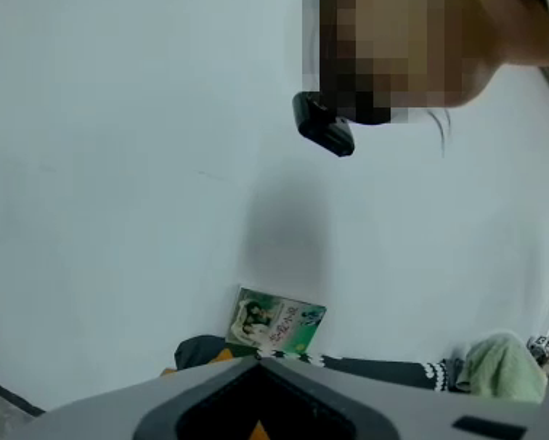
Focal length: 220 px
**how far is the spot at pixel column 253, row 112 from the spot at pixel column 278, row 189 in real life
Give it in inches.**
about 7.2 inches

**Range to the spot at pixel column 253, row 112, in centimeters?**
about 47.4 centimeters

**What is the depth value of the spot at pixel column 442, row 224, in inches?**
about 22.9 inches

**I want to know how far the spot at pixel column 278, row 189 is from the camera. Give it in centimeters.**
about 48.9 centimeters

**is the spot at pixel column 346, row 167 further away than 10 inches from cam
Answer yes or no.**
yes

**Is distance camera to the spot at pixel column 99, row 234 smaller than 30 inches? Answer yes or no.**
yes

